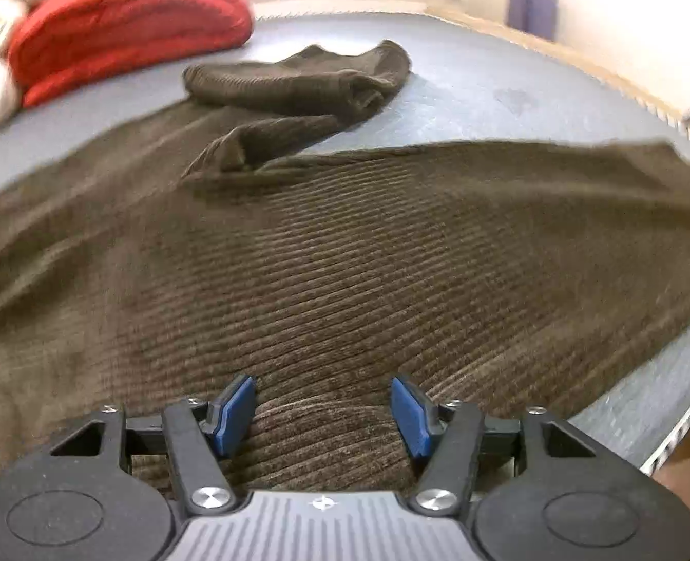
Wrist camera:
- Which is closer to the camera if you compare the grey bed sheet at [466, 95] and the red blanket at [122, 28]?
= grey bed sheet
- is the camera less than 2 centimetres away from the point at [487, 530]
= No.
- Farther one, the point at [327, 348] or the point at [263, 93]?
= point at [263, 93]
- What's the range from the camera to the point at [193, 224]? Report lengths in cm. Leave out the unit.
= 23
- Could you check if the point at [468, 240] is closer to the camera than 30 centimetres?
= Yes.
